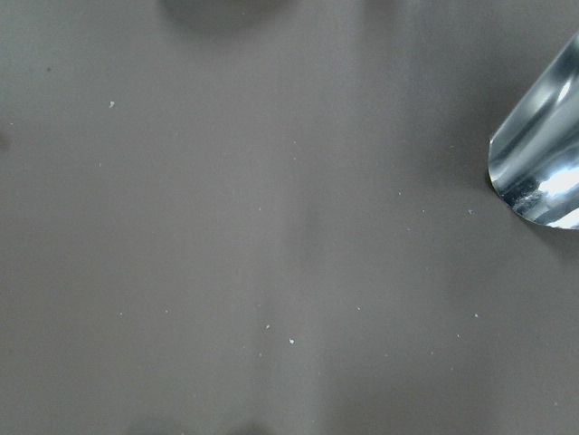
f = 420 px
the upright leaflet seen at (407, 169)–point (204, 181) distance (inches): Not in the image
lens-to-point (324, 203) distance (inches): 11.5
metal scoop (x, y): (543, 171)
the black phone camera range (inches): Not in frame
